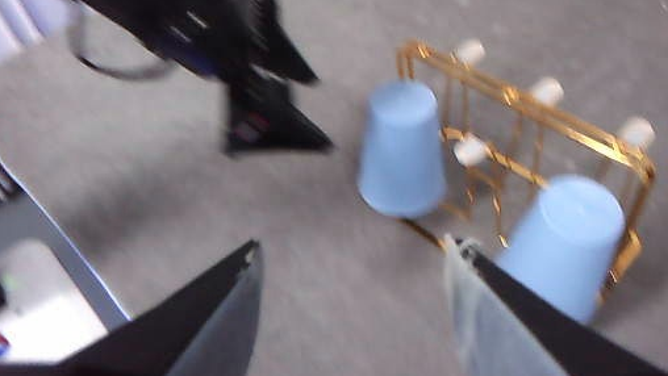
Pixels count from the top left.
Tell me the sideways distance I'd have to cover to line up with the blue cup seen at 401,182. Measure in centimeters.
right: 3.3
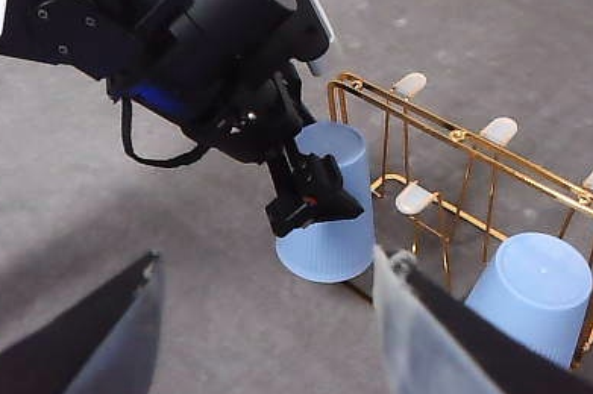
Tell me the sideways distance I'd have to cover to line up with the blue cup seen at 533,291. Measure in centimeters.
right: 14.8
